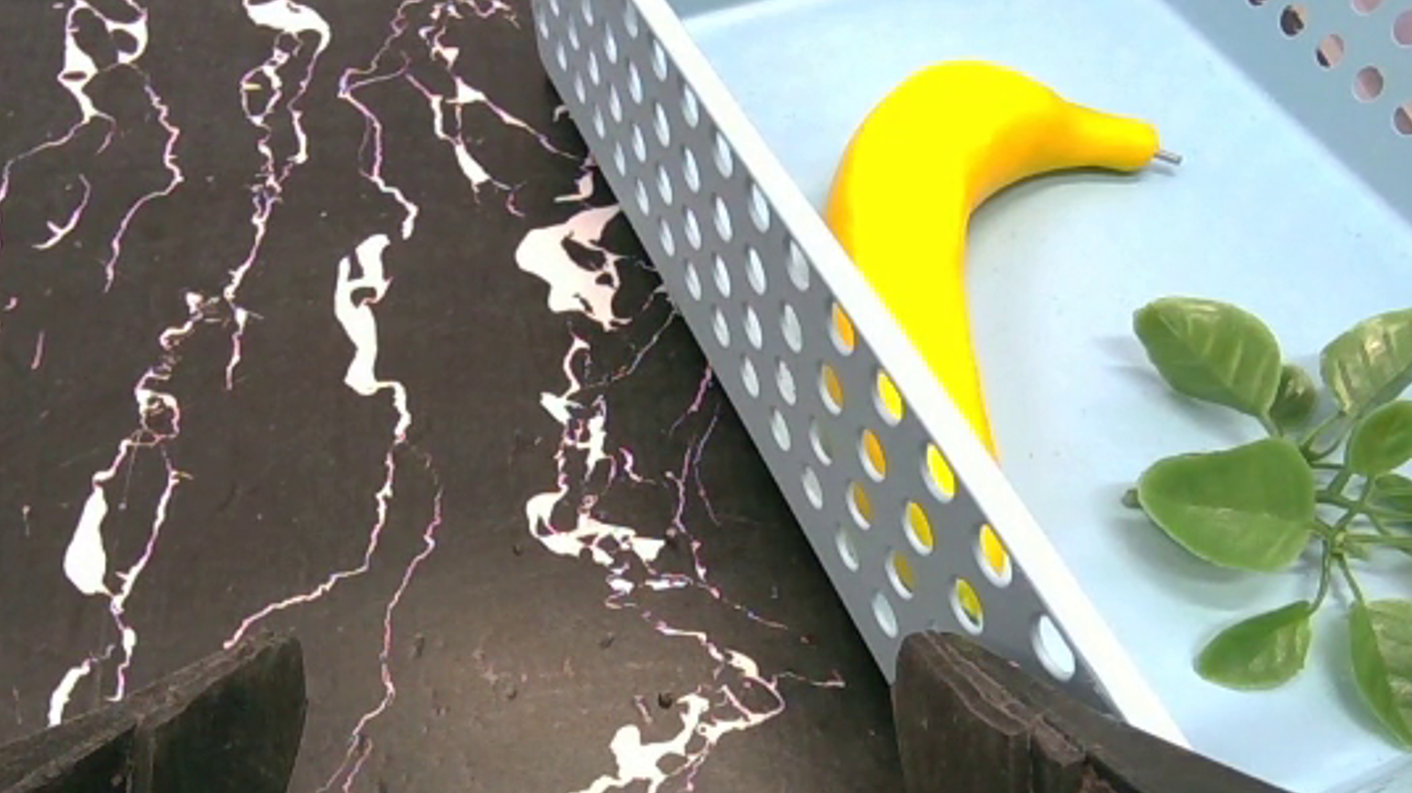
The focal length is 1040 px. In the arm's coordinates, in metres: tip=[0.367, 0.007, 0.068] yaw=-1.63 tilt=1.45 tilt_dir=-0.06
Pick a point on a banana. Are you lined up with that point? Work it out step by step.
Banana: pixel (973, 127)
Where the gripper would land if lowered straight down: (609, 781)
Offset right in the picture ~ 0.086 m
Offset up in the picture ~ 0.148 m
Picture right, in the arm's axes = (cos(yaw), sin(yaw)) = (cos(-1.63), sin(-1.63)) = (-0.059, -0.998)
Picture up, in the arm's axes = (-sin(yaw), cos(yaw)) = (0.998, -0.059)
Move = offset right * picture right + offset up * picture up = 0.086 * (-0.059, -0.998) + 0.148 * (0.998, -0.059) = (0.143, -0.095) m
Goal = tip + move = (0.367, 0.007) + (0.143, -0.095) = (0.510, -0.088) m
Distance to move = sqrt(0.143**2 + (-0.095)**2) = 0.172 m
Lined up (within 0.02 m)? 0.172 >= 0.02, so no
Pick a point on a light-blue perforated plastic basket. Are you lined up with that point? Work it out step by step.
Light-blue perforated plastic basket: pixel (1300, 38)
Where the gripper would land if lowered straight down: (609, 781)
Offset right in the picture ~ 0.190 m
Offset up in the picture ~ 0.199 m
Picture right, in the arm's axes = (cos(yaw), sin(yaw)) = (cos(-1.63), sin(-1.63)) = (-0.059, -0.998)
Picture up, in the arm's axes = (-sin(yaw), cos(yaw)) = (0.998, -0.059)
Move = offset right * picture right + offset up * picture up = 0.190 * (-0.059, -0.998) + 0.199 * (0.998, -0.059) = (0.187, -0.201) m
Goal = tip + move = (0.367, 0.007) + (0.187, -0.201) = (0.554, -0.194) m
Distance to move = sqrt(0.187**2 + (-0.201)**2) = 0.275 m
Lined up (within 0.02 m)? 0.275 >= 0.02, so no
